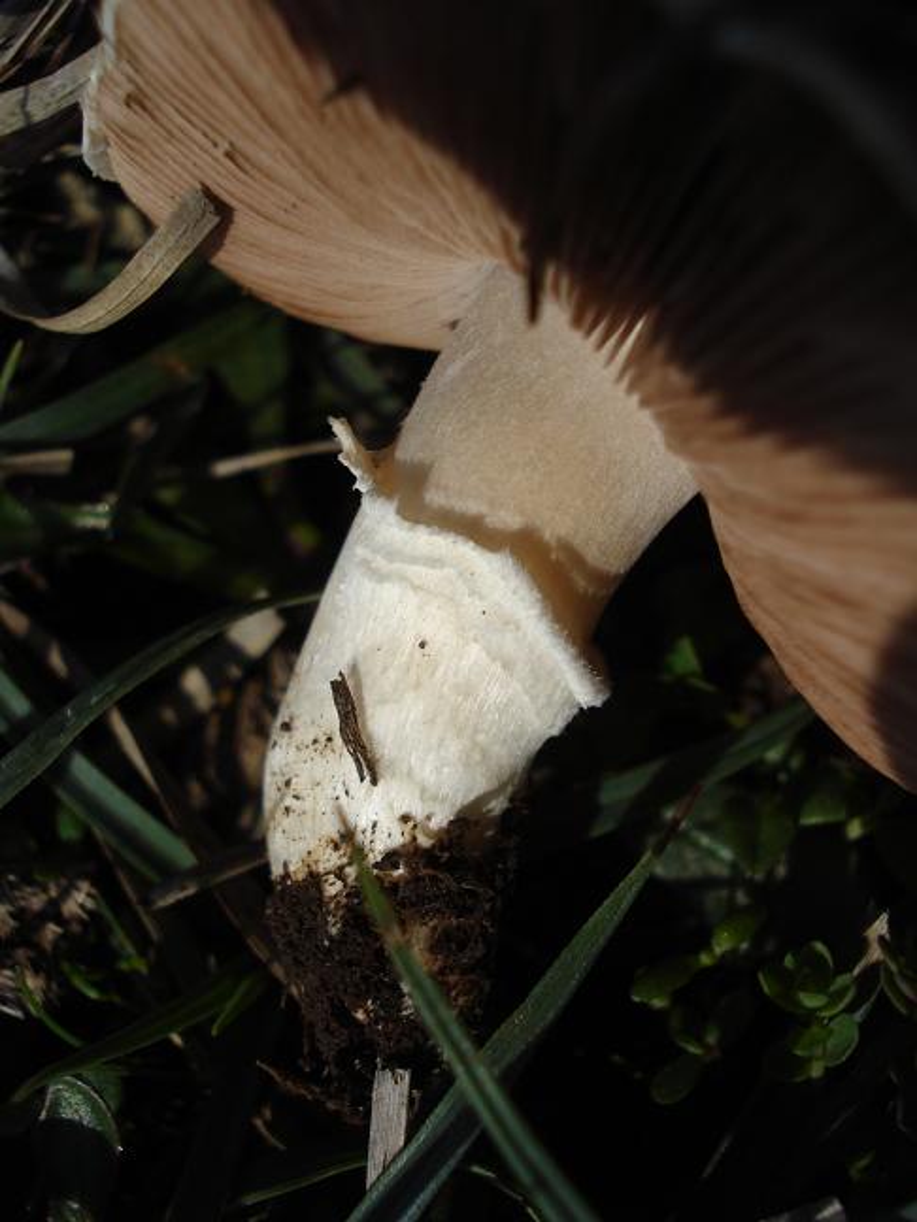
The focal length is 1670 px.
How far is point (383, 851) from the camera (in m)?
0.131
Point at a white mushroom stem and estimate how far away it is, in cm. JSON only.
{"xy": [465, 593], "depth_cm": 12.5}
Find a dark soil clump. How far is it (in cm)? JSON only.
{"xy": [363, 964], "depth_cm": 13.2}
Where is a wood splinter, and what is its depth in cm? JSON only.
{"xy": [351, 728], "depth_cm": 13.0}
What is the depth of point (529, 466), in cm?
12.4
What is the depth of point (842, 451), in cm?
10.0
